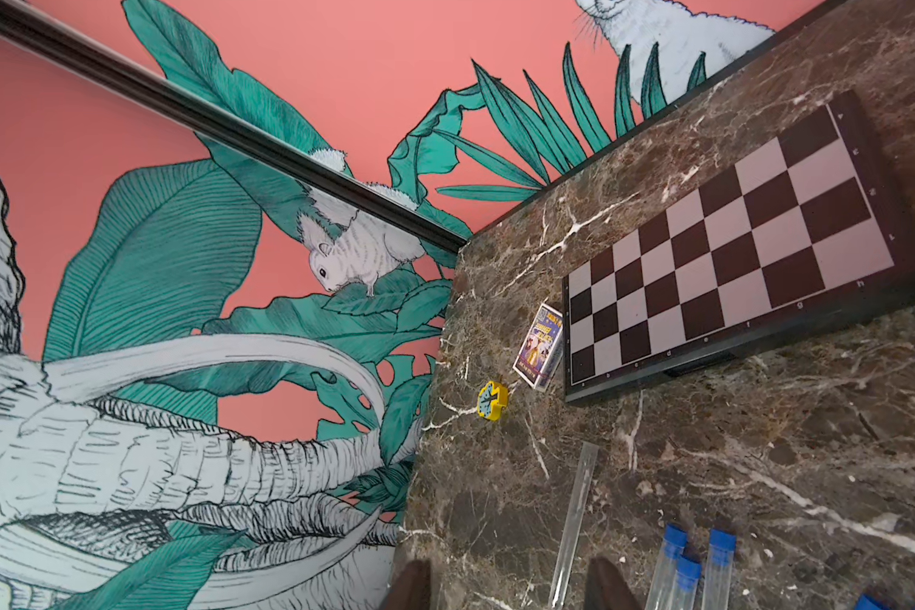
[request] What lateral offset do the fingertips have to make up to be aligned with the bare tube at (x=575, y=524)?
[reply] 66 mm to the right
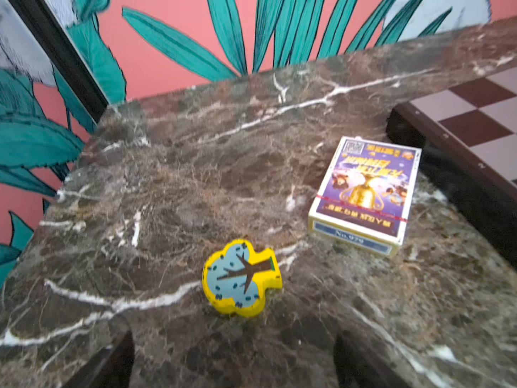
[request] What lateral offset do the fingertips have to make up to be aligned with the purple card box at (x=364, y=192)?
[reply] 100 mm to the right
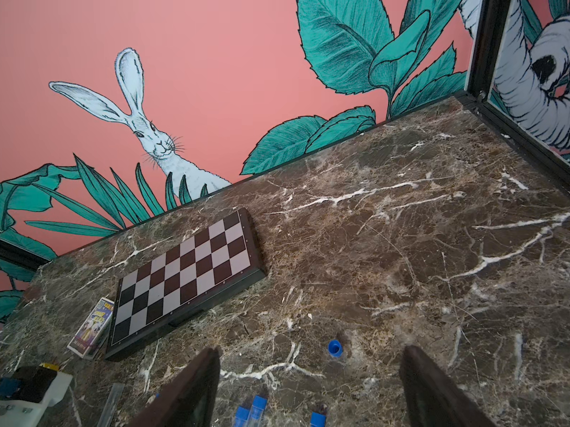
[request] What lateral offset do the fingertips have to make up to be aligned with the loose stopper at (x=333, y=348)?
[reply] 32 mm to the right
